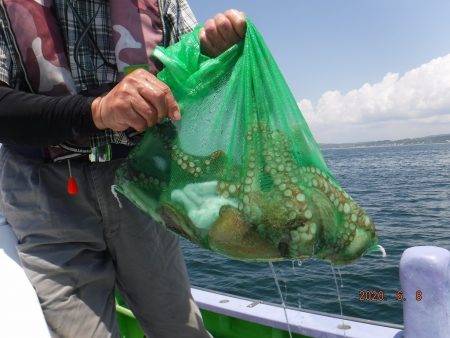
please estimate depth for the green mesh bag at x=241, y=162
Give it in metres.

Estimated at 0.88 metres.

